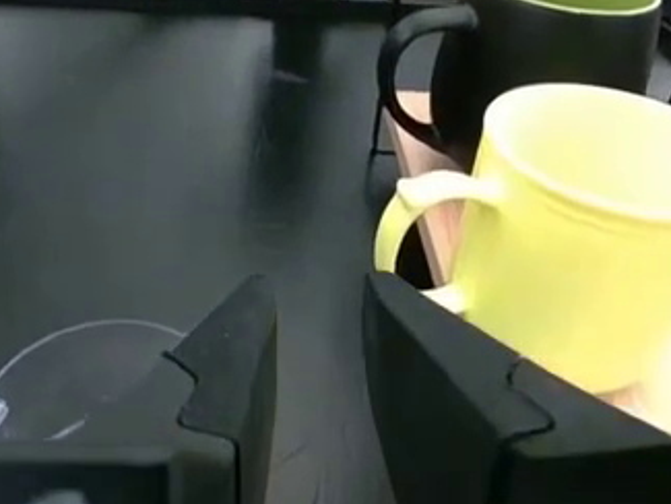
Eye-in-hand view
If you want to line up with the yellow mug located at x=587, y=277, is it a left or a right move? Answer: right
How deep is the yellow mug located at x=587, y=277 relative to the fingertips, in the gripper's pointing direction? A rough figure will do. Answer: about 9 centimeters
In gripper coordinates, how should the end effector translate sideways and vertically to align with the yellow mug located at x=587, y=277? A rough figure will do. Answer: 9 centimeters right, then 4 centimeters down
